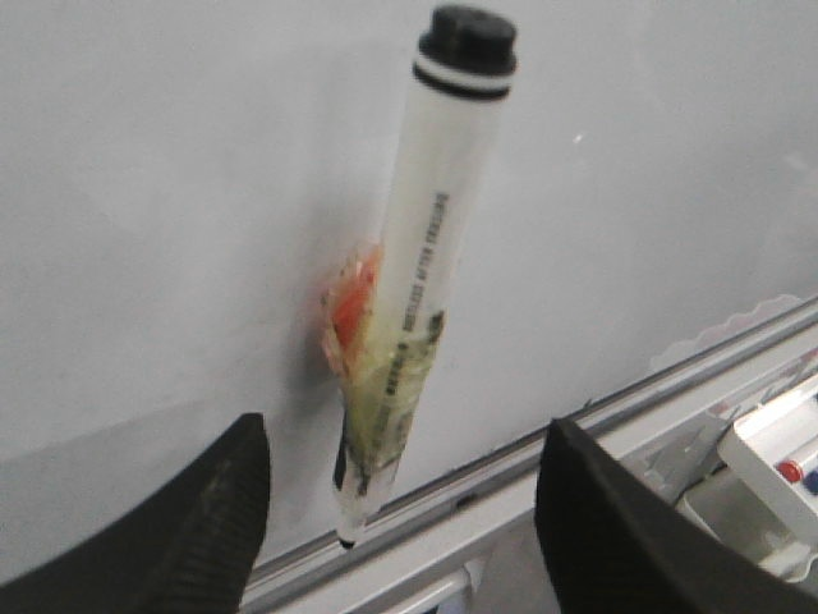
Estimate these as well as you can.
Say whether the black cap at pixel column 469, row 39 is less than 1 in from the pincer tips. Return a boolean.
false
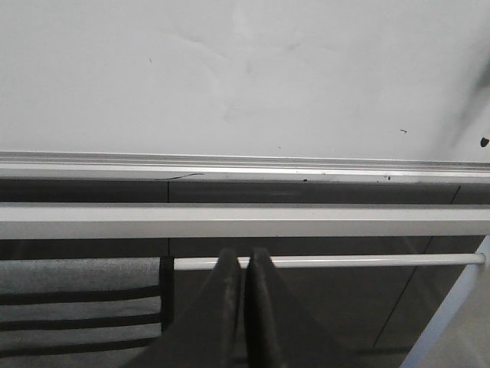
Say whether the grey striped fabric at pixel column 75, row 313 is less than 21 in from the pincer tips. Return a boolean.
true
